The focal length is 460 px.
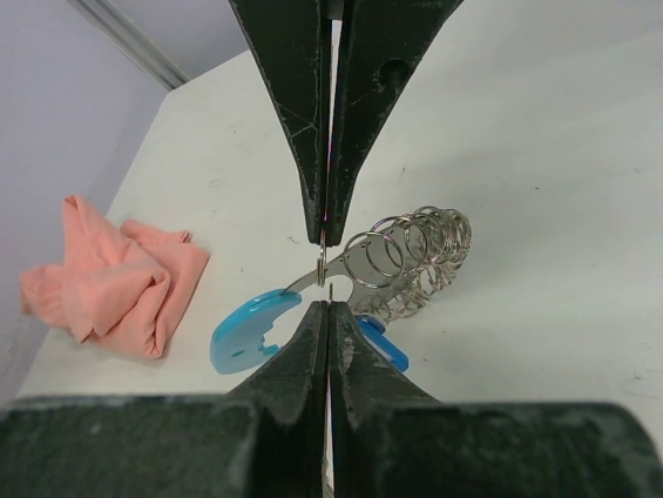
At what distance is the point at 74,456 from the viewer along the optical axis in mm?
31

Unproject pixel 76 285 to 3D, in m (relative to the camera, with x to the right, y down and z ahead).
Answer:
(-0.229, 0.033, 0.412)

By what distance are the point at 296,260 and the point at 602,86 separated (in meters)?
0.251

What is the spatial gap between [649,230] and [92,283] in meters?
0.422

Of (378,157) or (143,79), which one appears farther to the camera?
(143,79)

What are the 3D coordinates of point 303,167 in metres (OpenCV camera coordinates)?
(-0.008, -0.024, 0.137)

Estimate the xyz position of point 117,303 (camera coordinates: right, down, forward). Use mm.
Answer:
(-192, 49, 413)

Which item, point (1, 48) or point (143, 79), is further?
point (143, 79)

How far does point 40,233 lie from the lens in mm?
615

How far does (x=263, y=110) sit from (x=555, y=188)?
0.371m

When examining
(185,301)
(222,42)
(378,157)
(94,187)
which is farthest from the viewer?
(222,42)

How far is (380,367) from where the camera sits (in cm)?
9.2

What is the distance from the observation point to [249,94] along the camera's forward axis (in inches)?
23.36

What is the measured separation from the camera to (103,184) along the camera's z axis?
69.8 cm

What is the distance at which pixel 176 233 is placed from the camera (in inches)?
19.76

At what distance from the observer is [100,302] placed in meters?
0.407

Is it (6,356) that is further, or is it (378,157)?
(6,356)

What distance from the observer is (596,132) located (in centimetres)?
28.0

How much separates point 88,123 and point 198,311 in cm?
44.3

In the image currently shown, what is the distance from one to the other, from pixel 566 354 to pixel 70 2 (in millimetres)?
822

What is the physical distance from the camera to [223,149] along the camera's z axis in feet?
1.827

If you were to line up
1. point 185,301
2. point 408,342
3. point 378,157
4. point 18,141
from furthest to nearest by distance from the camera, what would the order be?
1. point 18,141
2. point 185,301
3. point 378,157
4. point 408,342

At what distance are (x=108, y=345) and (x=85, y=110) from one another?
422 millimetres
